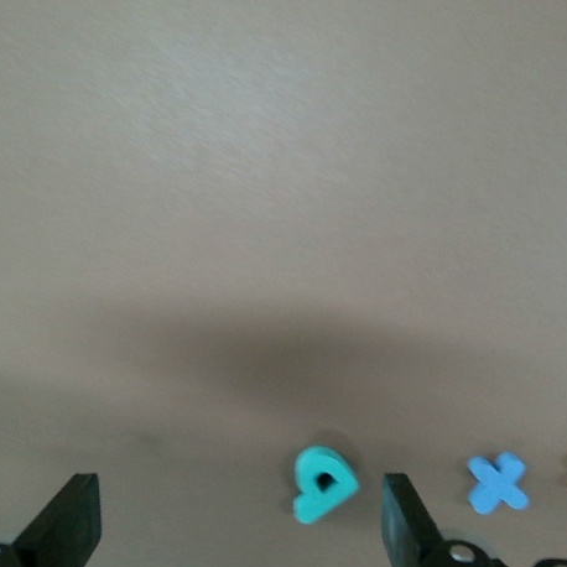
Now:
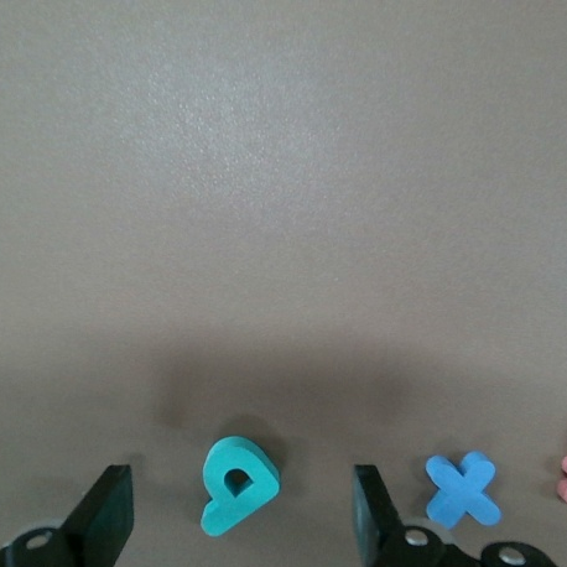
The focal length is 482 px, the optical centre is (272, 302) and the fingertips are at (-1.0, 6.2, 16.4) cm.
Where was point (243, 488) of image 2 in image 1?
[329, 486]
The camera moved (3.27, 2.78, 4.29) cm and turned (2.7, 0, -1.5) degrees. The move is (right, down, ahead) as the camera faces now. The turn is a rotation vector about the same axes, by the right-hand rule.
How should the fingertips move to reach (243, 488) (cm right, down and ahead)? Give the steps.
Same point in image 1: (329, 486)
Lens distortion: small
Without the rotation = (329, 486) rotated by (-2.7, 0, 1.5) degrees = (325, 514)
Disparity in x = 325 − 243 = 82 px
Pixels from centre = 325 − 272 = 53 px
Depth = (focal length × move right − pixels from centre × move ahead) ÷ disparity = (482 × 3.27 − 53 × 4.29) ÷ 82 = (1576.14 − 227.37) ÷ 82 = 1348.77 ÷ 82 = 16.4 cm
Right of the camera = (x − centre x) × depth ÷ focal length = (243 − 272) × 16.4 ÷ 482 = -1.0 cm
Down from the camera = (y − centre y) × depth ÷ focal length = (488 − 302) × 16.4 ÷ 482 = 6.3 cm
From the fingertips = (right, down, depth) − fingertips = (-1.0, 6.3, 16.4) − (-1.0, 6.2, 16.4) = (0.0, 0.1, 0.0) cm
Would the fingertips close on that exact spot? yes
